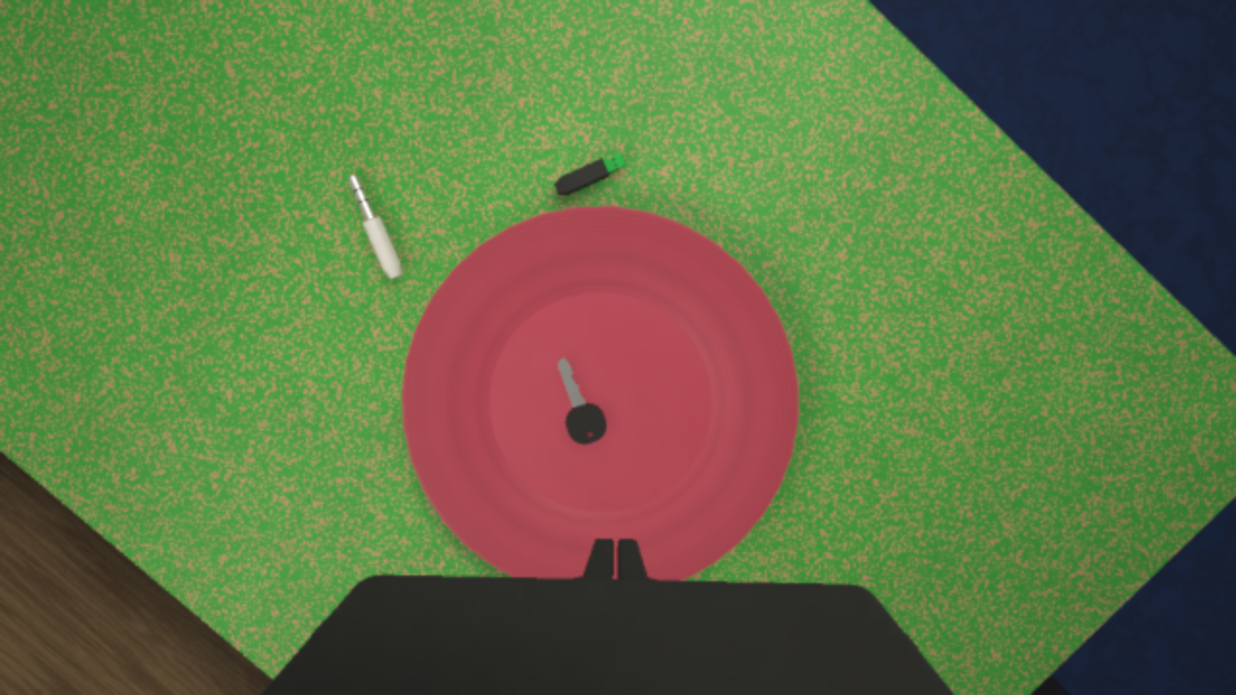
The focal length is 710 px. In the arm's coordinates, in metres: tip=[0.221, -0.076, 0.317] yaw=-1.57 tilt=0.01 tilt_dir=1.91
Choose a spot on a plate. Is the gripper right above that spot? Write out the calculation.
Plate: at (634, 358)
Where the gripper would land: (623, 385)
Gap right in the image ≈ 0.007 m
Gap up in the image ≈ 0.018 m
Image right, in the arm's axes = (cos(yaw), sin(yaw)) = (cos(-1.57), sin(-1.57)) = (0.001, -1.000)
Image up, in the arm's axes = (-sin(yaw), cos(yaw)) = (1.000, 0.001)
Move = gap right × image right + gap up × image up = 0.007 × (0.001, -1.000) + 0.018 × (1.000, 0.001) = (0.018, -0.007) m
Target = tip + move = (0.221, -0.076) + (0.018, -0.007) = (0.239, -0.083) m
Length of the move = √(0.018² + (-0.007)²) = 0.019 m
Lined up (within 0.02 m)? 0.019 < 0.02, so yes
